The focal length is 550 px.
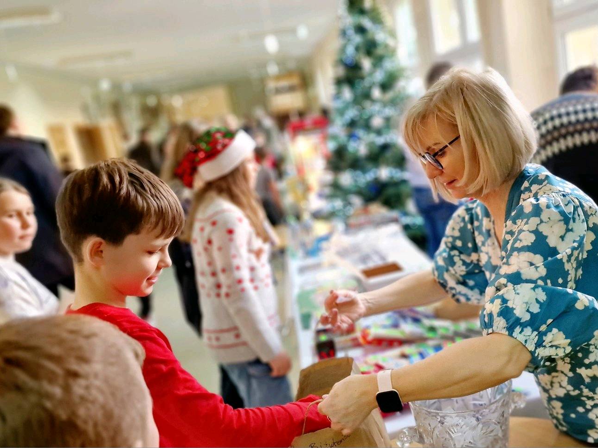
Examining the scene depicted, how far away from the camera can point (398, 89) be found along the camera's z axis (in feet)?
17.4

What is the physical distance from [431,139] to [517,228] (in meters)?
0.25

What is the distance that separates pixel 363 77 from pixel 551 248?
14.8ft

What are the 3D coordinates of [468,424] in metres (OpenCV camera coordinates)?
(0.33, 0.40, 1.08)

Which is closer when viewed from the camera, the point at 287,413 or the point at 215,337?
the point at 287,413

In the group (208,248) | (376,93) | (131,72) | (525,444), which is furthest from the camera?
(131,72)

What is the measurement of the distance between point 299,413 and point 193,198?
126cm

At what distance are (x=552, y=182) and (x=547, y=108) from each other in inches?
46.1

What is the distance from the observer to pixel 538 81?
3.18 meters

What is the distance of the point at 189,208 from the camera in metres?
2.39

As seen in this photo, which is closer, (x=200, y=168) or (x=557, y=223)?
(x=557, y=223)

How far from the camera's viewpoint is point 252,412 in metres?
1.01

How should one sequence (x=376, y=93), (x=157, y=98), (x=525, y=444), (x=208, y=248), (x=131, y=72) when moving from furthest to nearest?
1. (x=157, y=98)
2. (x=131, y=72)
3. (x=376, y=93)
4. (x=208, y=248)
5. (x=525, y=444)

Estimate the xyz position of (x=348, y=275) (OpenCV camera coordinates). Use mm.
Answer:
(256, 270, 2857)

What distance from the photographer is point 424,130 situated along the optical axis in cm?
109

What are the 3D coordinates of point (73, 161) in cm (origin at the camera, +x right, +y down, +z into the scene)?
(-499, -139, 1225)

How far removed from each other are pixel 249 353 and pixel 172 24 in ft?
21.8

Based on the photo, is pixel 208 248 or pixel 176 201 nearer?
pixel 176 201

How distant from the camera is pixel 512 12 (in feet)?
10.3

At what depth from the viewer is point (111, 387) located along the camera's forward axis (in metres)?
0.68

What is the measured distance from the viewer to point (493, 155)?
1016 millimetres

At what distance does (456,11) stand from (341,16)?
3.58 feet

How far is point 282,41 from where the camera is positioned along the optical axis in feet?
36.3
